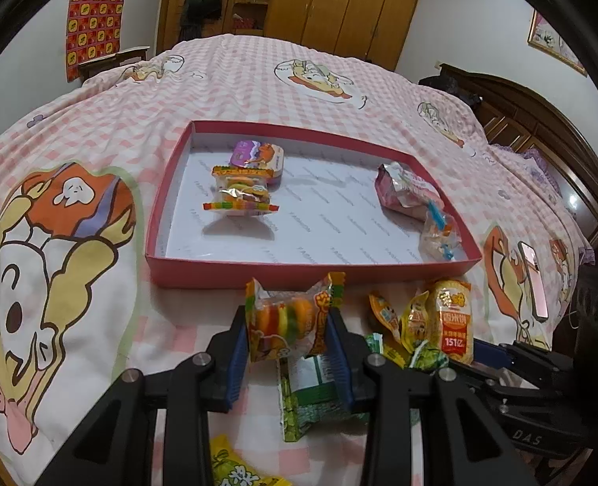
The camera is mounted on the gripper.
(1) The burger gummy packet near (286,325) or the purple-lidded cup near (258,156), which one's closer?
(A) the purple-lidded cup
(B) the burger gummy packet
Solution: (B)
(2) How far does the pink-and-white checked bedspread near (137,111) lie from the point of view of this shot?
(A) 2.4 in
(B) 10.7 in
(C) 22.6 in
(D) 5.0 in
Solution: (B)
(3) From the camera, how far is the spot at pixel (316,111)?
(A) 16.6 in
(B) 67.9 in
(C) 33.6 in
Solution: (A)
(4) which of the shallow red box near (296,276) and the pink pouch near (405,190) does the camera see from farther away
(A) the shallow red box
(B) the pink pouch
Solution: (B)
